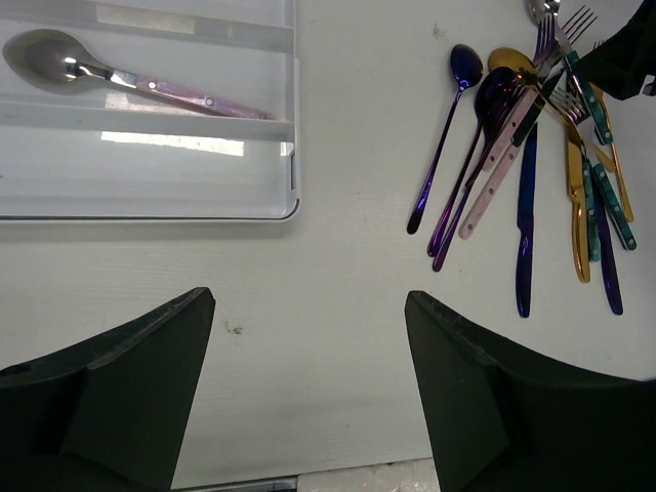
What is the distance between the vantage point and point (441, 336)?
10.6 centimetres

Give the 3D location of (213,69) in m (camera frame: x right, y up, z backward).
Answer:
(-0.095, 0.158, -0.342)

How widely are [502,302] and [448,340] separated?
367 millimetres

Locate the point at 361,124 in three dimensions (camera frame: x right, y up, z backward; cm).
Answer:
(3.6, 12.3, -38.3)

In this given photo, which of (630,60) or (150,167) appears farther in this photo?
(630,60)

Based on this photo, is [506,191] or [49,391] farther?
[506,191]

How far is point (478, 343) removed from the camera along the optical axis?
0.299 feet

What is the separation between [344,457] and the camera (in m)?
0.382

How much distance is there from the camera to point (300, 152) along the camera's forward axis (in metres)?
0.368

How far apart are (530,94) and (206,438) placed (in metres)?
0.472

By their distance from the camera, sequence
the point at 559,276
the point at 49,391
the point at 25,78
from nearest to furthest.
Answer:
the point at 49,391 → the point at 25,78 → the point at 559,276

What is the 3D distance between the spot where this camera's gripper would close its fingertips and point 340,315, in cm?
23.6

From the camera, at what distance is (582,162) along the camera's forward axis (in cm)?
44.9

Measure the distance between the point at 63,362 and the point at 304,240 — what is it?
11.60 inches

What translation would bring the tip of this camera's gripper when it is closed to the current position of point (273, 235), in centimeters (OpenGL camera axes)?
(-4.0, 3.3, -21.3)

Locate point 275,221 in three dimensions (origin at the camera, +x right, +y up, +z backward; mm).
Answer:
(-41, 26, -341)

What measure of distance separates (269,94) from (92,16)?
149mm

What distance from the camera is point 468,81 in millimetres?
403

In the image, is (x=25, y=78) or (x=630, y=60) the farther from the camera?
(x=630, y=60)

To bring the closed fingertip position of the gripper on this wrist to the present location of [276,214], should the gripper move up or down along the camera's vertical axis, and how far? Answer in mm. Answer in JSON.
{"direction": "up", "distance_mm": 51}

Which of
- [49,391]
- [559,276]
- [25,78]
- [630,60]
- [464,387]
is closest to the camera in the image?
[49,391]

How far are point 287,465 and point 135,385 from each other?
1.063ft

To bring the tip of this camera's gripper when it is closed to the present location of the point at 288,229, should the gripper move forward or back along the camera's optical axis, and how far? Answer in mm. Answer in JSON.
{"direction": "forward", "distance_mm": 216}

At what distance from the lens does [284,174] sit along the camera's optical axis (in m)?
0.360

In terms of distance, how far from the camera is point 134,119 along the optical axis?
0.325 meters

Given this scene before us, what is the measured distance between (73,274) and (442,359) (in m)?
0.317

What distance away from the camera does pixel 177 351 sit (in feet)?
0.380
